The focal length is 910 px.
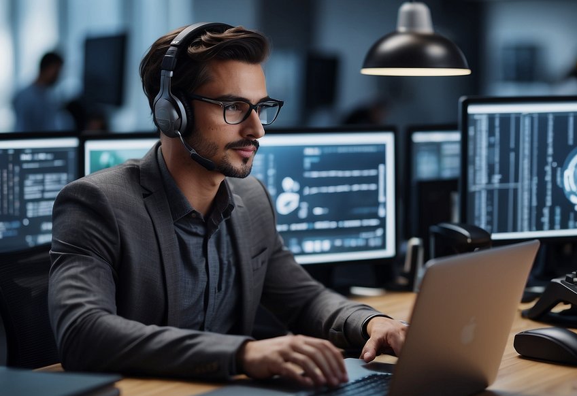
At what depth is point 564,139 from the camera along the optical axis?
95.6 inches

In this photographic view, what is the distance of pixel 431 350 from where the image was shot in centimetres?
129

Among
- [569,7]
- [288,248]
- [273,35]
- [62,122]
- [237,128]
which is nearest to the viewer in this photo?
[237,128]

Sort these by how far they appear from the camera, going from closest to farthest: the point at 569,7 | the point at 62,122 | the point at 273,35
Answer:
the point at 62,122, the point at 273,35, the point at 569,7

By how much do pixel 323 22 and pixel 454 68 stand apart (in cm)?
962

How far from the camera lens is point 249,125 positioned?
5.82 ft

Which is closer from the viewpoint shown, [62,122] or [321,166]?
[321,166]

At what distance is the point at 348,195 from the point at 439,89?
11.3 metres

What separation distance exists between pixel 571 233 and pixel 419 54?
64cm

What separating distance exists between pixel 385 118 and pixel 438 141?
7123 millimetres

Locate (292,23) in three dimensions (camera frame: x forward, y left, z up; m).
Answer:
(10.66, -0.04, 2.04)

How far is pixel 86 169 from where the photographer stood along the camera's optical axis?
7.81 feet

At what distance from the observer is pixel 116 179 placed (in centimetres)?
173

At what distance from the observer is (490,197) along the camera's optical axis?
93.4 inches

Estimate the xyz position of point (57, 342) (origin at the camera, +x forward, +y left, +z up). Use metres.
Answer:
(1.58, 0.40, -0.25)

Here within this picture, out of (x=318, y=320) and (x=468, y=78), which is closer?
(x=318, y=320)

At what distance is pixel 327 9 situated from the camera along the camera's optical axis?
11.8 metres

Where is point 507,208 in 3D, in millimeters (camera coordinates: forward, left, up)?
(2385, -577, -28)

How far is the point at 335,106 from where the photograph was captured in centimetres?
1151

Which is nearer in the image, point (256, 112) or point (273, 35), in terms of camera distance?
point (256, 112)

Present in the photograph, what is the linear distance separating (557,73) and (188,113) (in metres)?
12.7

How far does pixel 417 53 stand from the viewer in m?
2.33

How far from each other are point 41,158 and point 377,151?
0.90 meters
